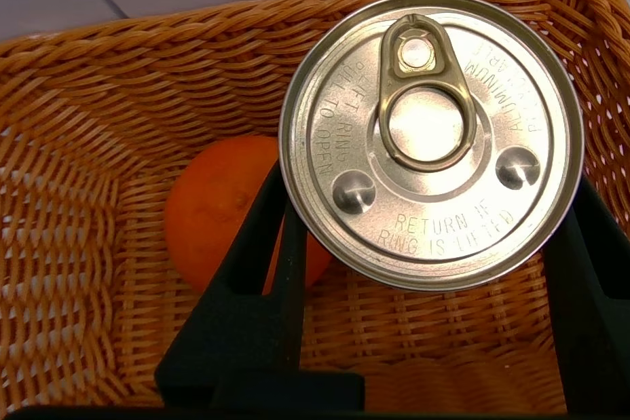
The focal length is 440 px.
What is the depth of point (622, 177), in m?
0.19
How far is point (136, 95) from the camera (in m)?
0.22
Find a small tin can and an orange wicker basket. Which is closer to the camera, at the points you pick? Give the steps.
Small tin can: pixel (432, 137), depth ≈ 9.7 cm
Orange wicker basket: pixel (85, 108), depth ≈ 21.9 cm
Compare the depths: 9.7 < 21.9
Closer to the camera: small tin can
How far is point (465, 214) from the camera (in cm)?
9.7
